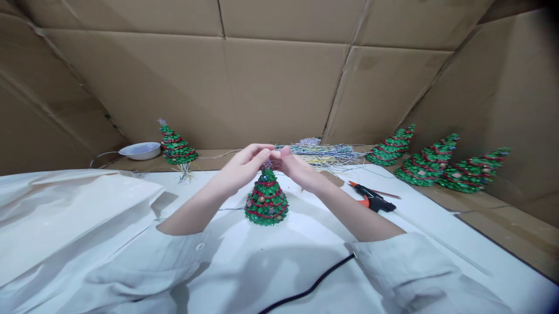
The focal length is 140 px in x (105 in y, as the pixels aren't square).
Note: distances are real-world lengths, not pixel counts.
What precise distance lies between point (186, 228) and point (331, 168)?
0.44m

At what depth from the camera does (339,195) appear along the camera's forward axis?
0.20 metres

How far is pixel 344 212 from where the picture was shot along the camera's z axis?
204mm

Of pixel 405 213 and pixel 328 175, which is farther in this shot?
pixel 328 175

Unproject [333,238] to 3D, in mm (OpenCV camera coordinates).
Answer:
(111, 213, 272)

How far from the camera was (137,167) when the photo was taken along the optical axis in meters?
0.47

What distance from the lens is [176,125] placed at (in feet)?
1.82

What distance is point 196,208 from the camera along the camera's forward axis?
0.546 feet

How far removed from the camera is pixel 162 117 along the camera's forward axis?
0.55m

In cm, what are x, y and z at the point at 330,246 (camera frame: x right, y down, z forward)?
(9.8, 22.2, 25.9)

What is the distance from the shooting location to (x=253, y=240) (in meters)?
0.27

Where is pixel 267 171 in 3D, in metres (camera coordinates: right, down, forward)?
(-0.017, 0.031, 0.232)

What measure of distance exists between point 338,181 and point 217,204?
1.179 ft

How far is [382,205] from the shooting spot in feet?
1.07

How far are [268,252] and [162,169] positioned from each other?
1.504 ft

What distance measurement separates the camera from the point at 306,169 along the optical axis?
19.2 cm

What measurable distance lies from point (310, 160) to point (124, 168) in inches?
25.62

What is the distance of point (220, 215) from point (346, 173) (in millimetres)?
409

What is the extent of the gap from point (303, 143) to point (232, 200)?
466mm
